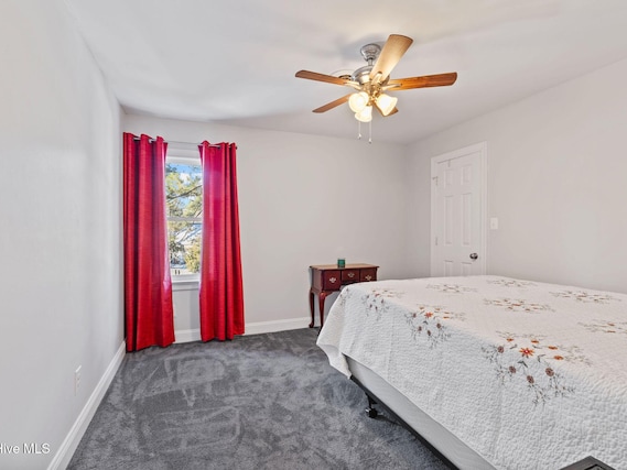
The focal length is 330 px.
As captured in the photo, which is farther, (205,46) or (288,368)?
(288,368)

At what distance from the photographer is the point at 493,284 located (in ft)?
7.84

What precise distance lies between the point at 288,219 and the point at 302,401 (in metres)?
2.13

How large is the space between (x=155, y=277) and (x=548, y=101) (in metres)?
3.84

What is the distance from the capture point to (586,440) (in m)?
0.89

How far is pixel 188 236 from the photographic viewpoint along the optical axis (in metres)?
3.59

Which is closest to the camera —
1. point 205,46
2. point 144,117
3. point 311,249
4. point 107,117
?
point 205,46

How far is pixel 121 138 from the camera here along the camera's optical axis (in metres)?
3.06

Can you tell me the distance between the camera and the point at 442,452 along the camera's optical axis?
1.43 metres

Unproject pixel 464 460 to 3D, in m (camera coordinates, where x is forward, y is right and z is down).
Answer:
(1.31, 0.59, 0.89)

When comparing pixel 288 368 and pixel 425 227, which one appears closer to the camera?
pixel 288 368

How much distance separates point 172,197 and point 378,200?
254cm

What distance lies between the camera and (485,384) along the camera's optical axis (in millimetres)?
1191

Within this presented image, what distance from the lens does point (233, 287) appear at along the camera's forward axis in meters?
3.50

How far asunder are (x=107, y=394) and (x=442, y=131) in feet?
13.3

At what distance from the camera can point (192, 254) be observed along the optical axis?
3.60 m

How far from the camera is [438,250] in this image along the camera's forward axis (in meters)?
3.93

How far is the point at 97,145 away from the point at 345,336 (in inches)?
83.7

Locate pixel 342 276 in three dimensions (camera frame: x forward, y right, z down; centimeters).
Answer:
(372, 32, 48)

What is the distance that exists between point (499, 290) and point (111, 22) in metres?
2.84

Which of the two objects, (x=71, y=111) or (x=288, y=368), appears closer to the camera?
(x=71, y=111)

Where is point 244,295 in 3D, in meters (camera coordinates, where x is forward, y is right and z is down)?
(3.63, -0.78, 0.68)

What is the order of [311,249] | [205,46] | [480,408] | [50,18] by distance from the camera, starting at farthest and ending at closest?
[311,249], [205,46], [50,18], [480,408]
